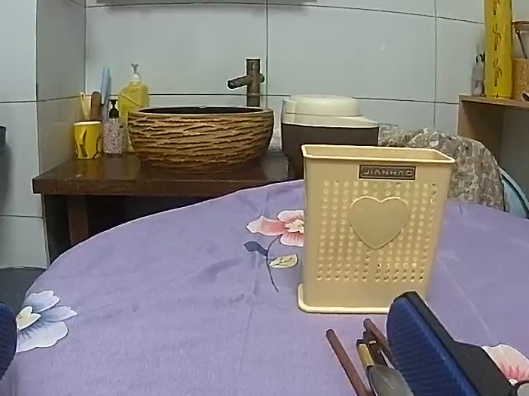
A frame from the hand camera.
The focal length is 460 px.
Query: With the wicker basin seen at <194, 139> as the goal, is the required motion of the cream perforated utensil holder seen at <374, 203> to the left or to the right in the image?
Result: left
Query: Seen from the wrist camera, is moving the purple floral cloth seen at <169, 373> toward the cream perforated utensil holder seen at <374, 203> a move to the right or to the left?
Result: right
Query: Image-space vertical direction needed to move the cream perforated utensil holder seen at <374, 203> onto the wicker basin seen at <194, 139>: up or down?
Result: up
